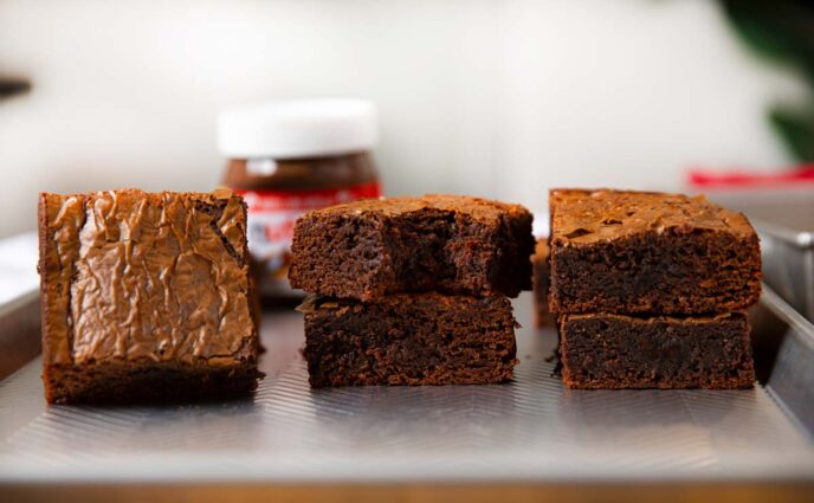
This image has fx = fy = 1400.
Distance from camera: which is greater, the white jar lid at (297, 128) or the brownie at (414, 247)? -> the white jar lid
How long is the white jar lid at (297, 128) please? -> 0.063 meters
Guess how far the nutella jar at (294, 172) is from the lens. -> 0.564 meters
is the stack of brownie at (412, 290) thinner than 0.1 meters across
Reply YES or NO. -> YES
